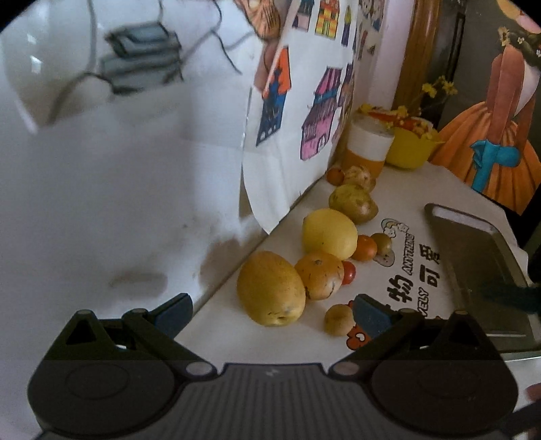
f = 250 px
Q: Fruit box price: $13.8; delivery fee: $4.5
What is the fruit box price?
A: $13.8
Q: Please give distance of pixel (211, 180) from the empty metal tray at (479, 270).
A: 15.6 inches
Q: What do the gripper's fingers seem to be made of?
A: Black plastic or rubber
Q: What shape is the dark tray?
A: The dark tray is rectangular with rounded corners.
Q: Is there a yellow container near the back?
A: Yes, there is a yellow container near the back.
